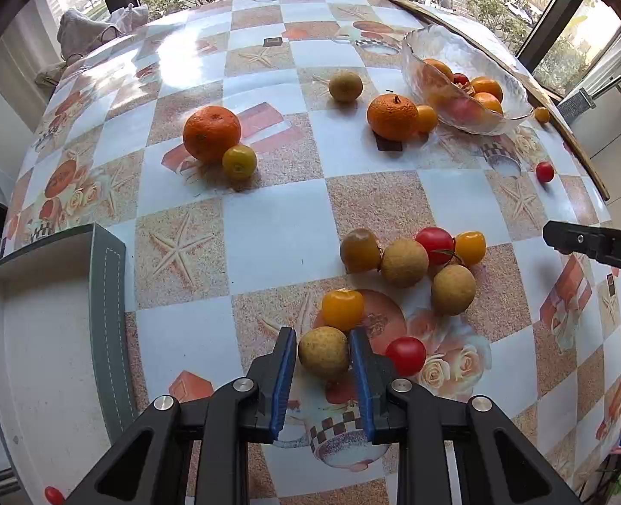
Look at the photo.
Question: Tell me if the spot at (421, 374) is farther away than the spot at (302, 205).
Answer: nope

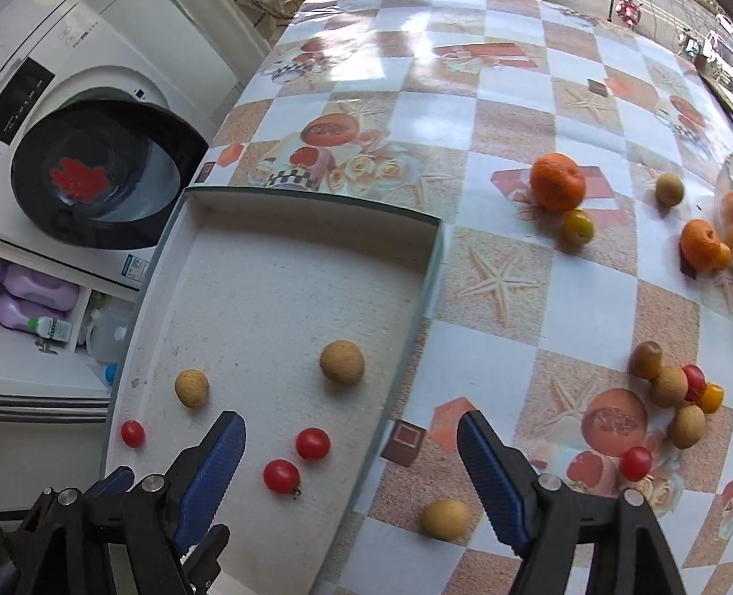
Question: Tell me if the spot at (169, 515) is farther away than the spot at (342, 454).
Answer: nope

